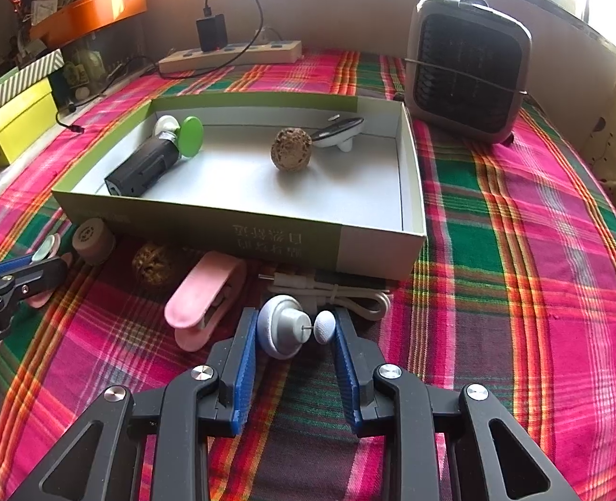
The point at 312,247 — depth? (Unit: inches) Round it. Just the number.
5
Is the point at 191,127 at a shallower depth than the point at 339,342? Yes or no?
No
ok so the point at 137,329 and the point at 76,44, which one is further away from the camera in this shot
point at 76,44
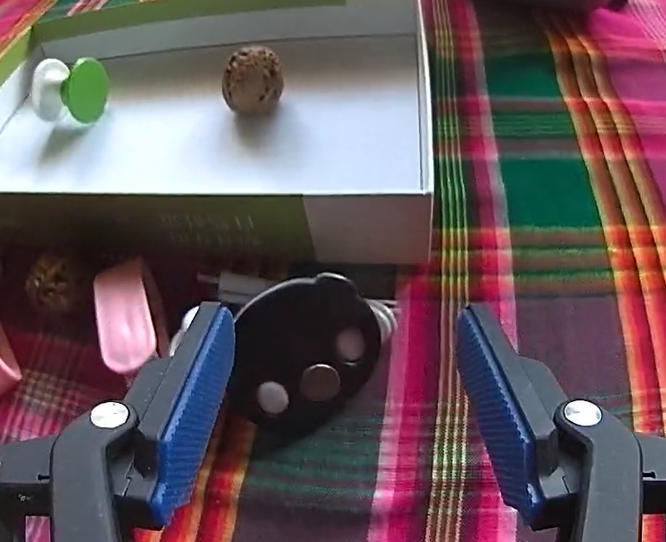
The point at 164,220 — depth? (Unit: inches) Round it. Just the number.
6
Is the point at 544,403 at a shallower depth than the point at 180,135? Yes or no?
Yes
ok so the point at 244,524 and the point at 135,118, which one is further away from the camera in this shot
point at 135,118
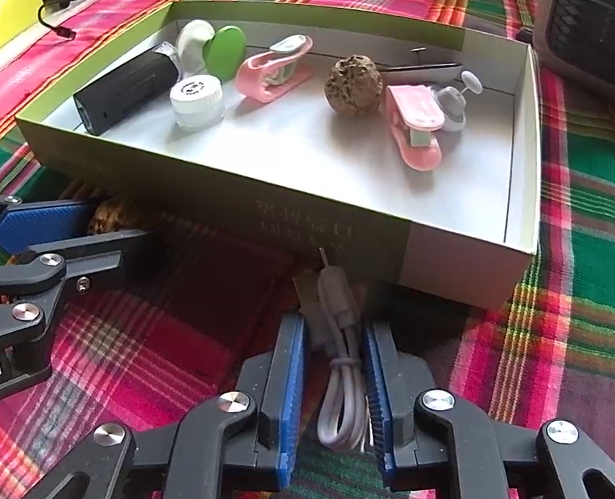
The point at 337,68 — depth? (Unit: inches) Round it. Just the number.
7
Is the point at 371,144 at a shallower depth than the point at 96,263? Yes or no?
No
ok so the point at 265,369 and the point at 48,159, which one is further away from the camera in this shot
point at 48,159
